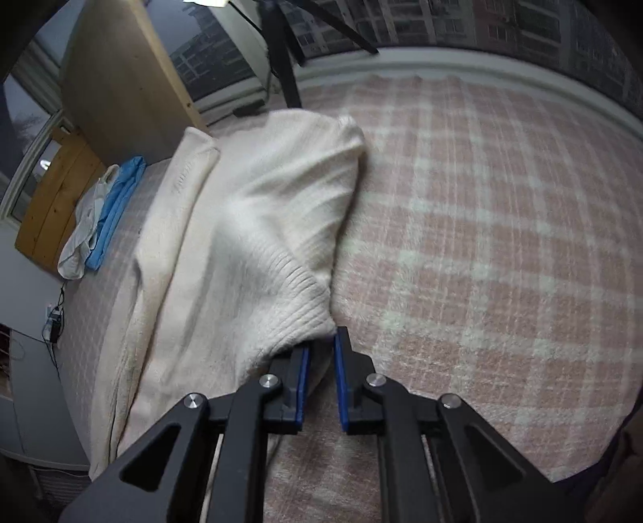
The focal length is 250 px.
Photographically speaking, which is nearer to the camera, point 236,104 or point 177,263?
point 177,263

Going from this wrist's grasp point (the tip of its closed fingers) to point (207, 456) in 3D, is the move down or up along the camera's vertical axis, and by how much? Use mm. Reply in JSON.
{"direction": "down", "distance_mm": 23}

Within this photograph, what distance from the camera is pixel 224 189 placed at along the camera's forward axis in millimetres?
221

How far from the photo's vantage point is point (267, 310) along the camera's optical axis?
11.5 cm

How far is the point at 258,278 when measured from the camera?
126 mm

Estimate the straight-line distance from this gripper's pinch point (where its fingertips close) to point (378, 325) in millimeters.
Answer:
32

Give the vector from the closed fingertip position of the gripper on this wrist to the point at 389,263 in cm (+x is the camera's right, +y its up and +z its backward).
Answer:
(4.1, 4.0, -1.5)

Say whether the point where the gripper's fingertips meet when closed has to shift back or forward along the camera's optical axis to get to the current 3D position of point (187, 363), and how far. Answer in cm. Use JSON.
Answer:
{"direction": "forward", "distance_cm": 3.3}

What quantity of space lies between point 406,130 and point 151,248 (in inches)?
10.21

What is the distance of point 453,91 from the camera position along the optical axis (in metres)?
0.176

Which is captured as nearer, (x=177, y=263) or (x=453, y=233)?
(x=453, y=233)

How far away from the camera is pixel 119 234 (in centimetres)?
32.5

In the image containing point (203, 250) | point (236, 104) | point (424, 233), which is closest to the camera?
point (424, 233)

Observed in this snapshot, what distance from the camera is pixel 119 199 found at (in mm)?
364

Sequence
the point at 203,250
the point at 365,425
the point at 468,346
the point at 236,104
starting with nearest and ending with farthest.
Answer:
the point at 365,425
the point at 468,346
the point at 203,250
the point at 236,104

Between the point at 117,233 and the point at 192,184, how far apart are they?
24.5cm

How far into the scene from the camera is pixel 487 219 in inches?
4.98

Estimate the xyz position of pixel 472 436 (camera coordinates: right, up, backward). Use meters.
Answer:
(0.047, -0.051, -0.051)

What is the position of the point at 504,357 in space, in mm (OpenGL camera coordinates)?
(98, -47, -98)

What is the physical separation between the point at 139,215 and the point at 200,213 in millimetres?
186

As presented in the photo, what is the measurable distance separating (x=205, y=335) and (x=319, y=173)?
144mm

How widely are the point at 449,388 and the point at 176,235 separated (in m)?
0.255

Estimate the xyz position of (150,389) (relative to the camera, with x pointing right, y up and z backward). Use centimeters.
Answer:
(-15.6, -11.0, -16.7)

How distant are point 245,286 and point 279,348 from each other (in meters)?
0.051

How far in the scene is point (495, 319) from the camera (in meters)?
0.107

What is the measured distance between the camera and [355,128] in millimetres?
173

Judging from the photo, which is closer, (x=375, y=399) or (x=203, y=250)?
(x=375, y=399)
